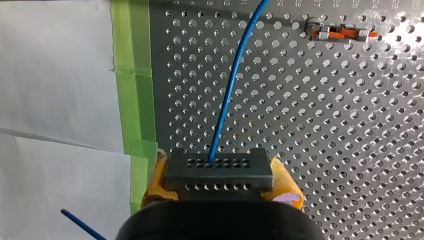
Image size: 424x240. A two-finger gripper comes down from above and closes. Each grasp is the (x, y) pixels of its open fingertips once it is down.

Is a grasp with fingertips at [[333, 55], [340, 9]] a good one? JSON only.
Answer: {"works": true}

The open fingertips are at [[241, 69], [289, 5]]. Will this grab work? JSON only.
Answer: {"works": false, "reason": "misses"}

